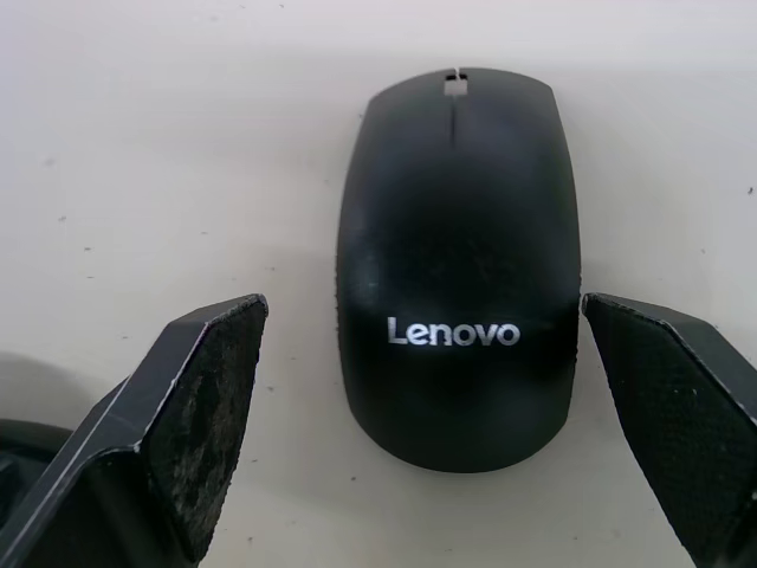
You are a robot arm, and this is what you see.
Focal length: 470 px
What length does the glossy black oval mouse cover have? -> About 9.0 centimeters.
What would you say the width of the glossy black oval mouse cover is? -> About 5.3 centimeters.
How far away from the viewer does the glossy black oval mouse cover sit? -> About 9.8 centimeters.
